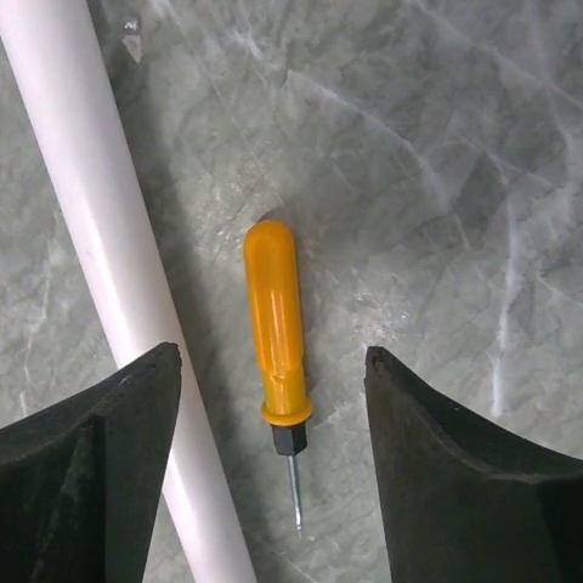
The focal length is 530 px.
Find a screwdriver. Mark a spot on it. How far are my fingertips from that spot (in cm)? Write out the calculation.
Where the fingertips would meet: pixel (270, 355), depth ~ 14.9 cm
Screwdriver: pixel (269, 248), depth ~ 16.7 cm
Ahead = object depth - fingertip depth = 16.7 - 14.9 = 1.8 cm
Right of the fingertips ~ -0.1 cm
Down from the fingertips ~ -3.2 cm
Distance = sqrt(ahead**2 + right**2 + down**2) = sqrt(1.8**2 + (-0.1)**2 + (-3.2)**2) = 3.7 cm
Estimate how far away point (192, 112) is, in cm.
16.8
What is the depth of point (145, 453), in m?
0.113
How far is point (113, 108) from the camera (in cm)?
15.6
